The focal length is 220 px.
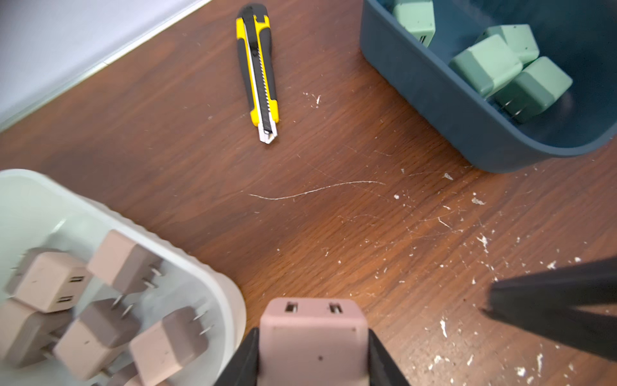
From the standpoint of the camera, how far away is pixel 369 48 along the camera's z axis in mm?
229

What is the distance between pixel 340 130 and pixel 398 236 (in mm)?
121

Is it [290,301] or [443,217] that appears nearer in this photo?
[290,301]

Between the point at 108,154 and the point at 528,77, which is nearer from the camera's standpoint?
the point at 528,77

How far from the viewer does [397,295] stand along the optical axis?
0.663 feet

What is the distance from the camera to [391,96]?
0.24 m

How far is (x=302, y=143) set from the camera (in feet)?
0.78

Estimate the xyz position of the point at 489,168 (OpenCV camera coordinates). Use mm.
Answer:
(174, -38, 207)

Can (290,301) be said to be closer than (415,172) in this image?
Yes

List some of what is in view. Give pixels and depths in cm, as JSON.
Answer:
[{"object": "pale pink plastic cube plug", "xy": [313, 328], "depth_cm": 7.3}]

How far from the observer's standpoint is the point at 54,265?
192 millimetres

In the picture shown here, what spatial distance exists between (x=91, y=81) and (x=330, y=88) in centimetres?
29.2

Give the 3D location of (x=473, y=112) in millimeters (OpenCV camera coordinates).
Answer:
(134, -74, 176)

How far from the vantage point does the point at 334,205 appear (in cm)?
22.1

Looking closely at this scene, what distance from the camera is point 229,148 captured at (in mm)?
238

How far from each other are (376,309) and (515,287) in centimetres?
13.4

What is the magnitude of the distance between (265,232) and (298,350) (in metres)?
0.15

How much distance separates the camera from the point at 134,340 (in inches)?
7.03
